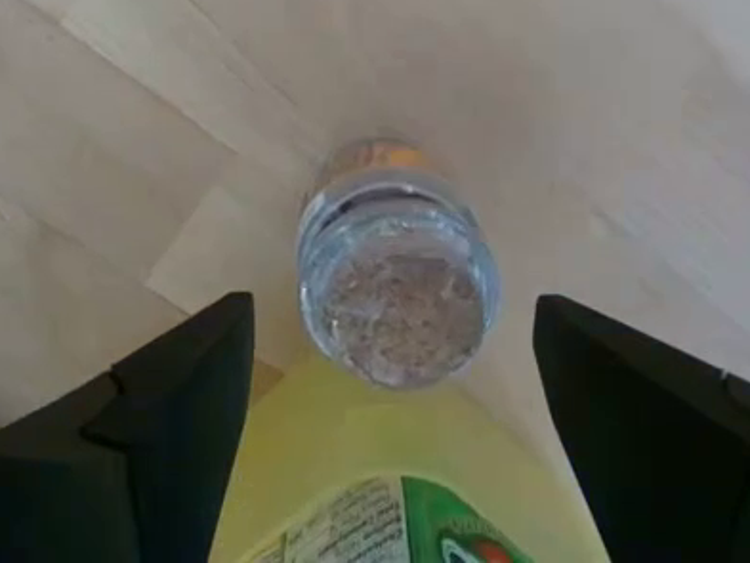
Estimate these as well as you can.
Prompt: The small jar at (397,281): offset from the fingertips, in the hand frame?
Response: 0.1 cm to the left, then 0.6 cm up, then 0.3 cm forward.

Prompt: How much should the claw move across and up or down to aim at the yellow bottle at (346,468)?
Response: 1.0 cm to the left, then 3.4 cm down.

